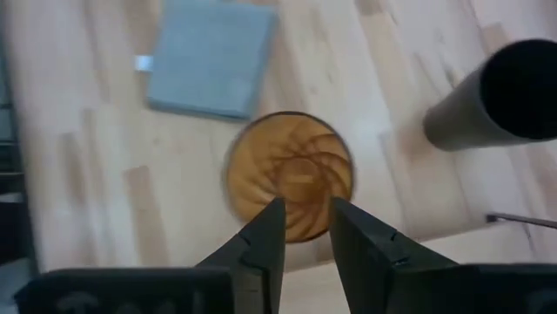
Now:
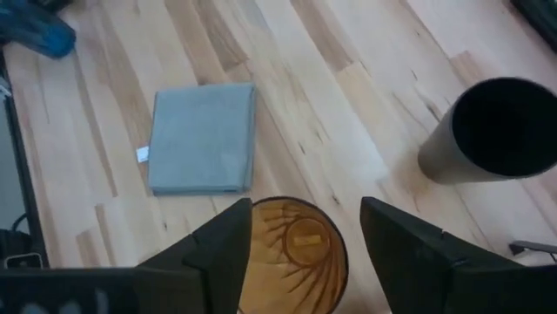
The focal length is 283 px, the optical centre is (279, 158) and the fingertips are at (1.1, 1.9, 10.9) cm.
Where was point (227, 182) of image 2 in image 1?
[230, 107]
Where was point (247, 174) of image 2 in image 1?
[251, 102]
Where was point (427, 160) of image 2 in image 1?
[432, 124]
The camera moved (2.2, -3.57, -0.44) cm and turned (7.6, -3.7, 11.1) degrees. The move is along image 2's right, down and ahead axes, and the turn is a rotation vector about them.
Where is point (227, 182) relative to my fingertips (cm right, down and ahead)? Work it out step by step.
Match in image 1: (230, 107)
Lens distortion: small
Corrected for the turn = (230, 107) rotated by (-7.6, 3.7, -11.1) degrees = (244, 154)
Disparity in y = 154 − 182 = -28 px
Pixels from centre = 154 − 158 = -4 px
Depth = (focal length × move down − pixels from centre × move ahead) / disparity = (283 × (-3.57) − (-4) × (-0.44)) / (-28) = (-1010.31 − 1.76) / (-28) = -1012.07 / (-28) = 36.1 cm
Right of the camera = (x − centre x) × depth / focal length = (227 − 279) × 36.1 / 283 = -6.6 cm
Down from the camera = (y − centre y) × depth / focal length = (182 − 158) × 36.1 / 283 = 3.1 cm
From the fingertips = (right, down, depth) − fingertips = (-6.6, 3.1, 36.1) − (1.1, 1.9, 10.9) = (-7.7, 1.2, 25.2) cm
Would closing now pinch that exact spot? no
